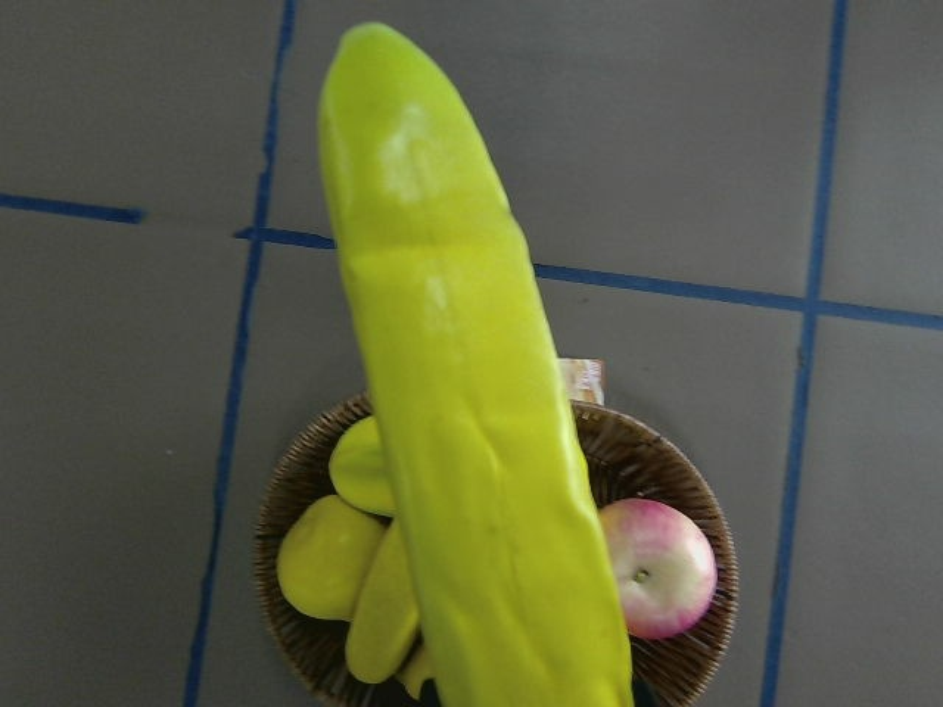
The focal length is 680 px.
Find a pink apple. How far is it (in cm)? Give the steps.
Pixel: (659, 553)
Opposite edges: (647, 499), (680, 632)
Size in the image = √((680 − 647)² + (632 − 499)²) = 137 px
Physical size ≈ 7.9 cm
Depth = focal length × physical size ÷ size in the image = 680 × 7.9 ÷ 137 = 39.2 cm
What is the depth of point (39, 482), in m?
0.505
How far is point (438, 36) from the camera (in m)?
0.506
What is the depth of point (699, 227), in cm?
49.2
